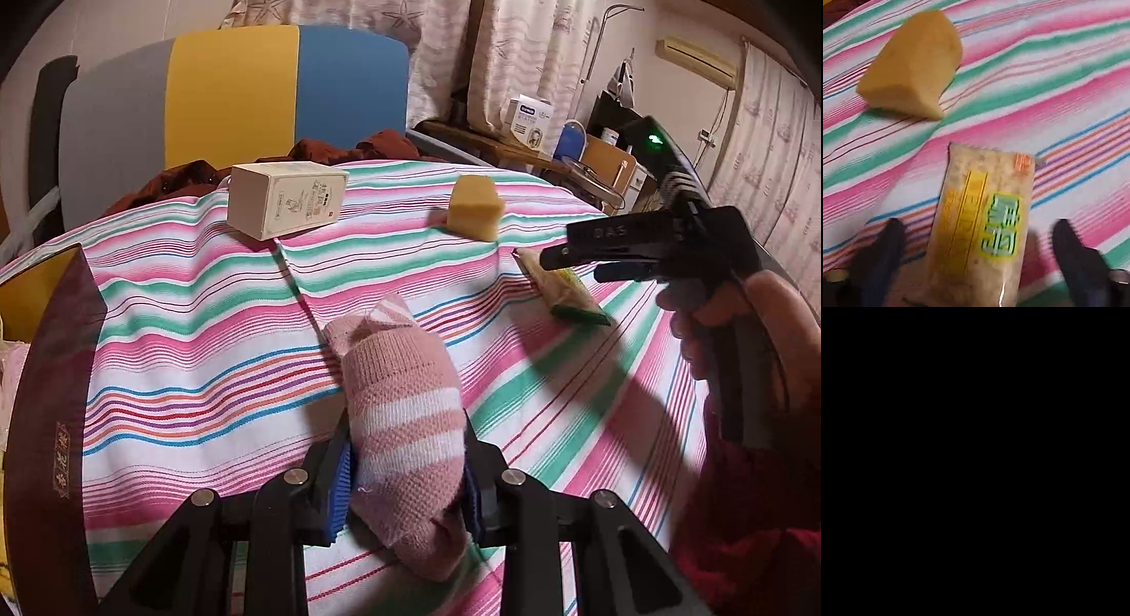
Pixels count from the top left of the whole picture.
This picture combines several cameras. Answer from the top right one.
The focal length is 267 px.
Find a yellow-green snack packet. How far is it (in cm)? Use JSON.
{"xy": [979, 238], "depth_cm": 12.6}
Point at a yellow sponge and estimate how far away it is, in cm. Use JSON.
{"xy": [912, 74], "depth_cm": 15.8}
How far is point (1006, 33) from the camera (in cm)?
24.4
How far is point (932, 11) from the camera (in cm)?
18.2
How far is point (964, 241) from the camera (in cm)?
12.7
